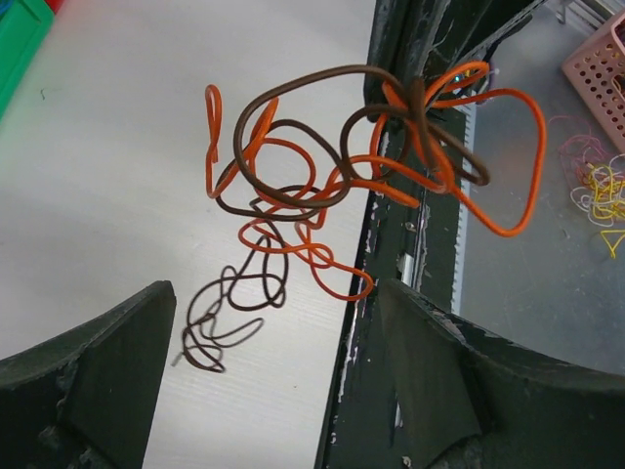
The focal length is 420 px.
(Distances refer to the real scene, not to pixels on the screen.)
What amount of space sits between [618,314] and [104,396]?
2.245ft

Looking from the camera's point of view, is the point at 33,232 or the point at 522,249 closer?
the point at 33,232

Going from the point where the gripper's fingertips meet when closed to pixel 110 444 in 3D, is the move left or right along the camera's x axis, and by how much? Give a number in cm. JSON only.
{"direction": "left", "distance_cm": 3.2}

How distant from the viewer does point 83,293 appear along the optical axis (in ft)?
0.977

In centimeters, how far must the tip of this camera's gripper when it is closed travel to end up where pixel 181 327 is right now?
20.5

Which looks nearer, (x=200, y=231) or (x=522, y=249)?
(x=200, y=231)

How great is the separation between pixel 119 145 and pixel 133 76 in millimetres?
68

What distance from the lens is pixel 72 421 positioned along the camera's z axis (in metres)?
0.073

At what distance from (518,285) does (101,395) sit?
0.521m

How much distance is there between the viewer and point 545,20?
2.376 feet

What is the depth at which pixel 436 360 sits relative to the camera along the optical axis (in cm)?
9.8

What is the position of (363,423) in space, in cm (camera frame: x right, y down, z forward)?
(4.4, 16.7, 37.5)

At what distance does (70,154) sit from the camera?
31.9cm

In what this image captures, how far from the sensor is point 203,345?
12.97 inches

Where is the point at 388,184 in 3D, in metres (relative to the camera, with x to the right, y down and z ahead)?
(0.081, -0.055, 0.467)

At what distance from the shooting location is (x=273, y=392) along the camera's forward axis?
1.137 ft

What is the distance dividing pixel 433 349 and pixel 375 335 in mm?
315

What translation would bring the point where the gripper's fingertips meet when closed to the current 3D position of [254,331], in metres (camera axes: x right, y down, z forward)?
(-0.036, 0.063, 0.203)

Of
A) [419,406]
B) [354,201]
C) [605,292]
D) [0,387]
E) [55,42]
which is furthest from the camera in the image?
[605,292]

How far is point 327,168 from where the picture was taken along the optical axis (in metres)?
0.434

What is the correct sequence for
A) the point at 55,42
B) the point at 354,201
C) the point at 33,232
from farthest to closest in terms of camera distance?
the point at 354,201 → the point at 55,42 → the point at 33,232

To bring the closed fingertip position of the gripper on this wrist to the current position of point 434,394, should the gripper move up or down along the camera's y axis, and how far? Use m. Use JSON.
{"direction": "down", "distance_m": 0.018}

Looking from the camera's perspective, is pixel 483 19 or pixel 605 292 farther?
pixel 605 292

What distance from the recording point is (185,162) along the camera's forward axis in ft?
1.187

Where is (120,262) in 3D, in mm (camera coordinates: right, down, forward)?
(-149, 22, 316)

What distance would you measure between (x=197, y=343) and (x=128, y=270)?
7.9cm

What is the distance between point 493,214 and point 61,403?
0.536 meters
